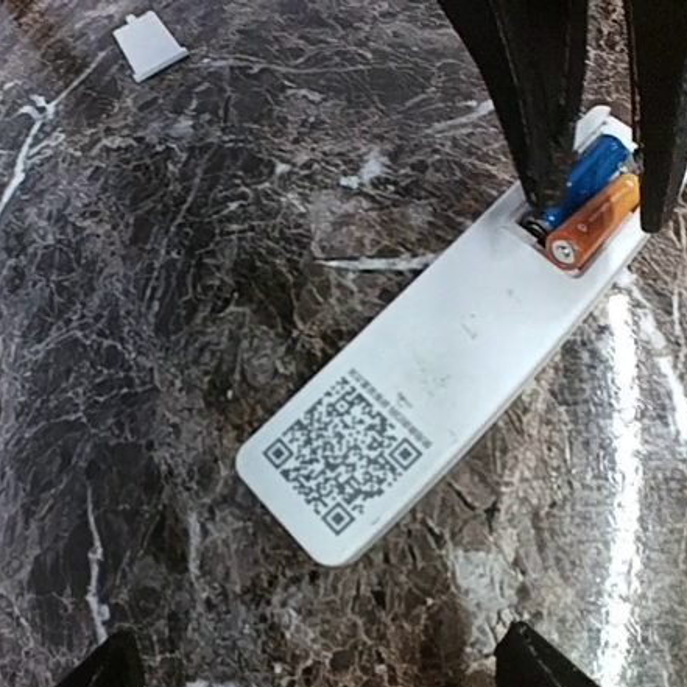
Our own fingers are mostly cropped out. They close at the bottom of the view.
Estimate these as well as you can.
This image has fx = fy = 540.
> How far sideways must you move the gripper to be aligned with the blue battery at (608, 155)?
8.0 cm right.
> How far off is the orange battery at (583, 234) from the fingertips in each gripper direction?
6.4 cm right; 7.2 cm up; 5.7 cm forward.
> How much more forward travel do the fingers need to be level with the blue battery at (608, 155)?
7.6 cm.
> In the wrist image, what vertical offset does the blue battery at (608, 155) have from the end effector's pointing axis?
9.3 cm up.
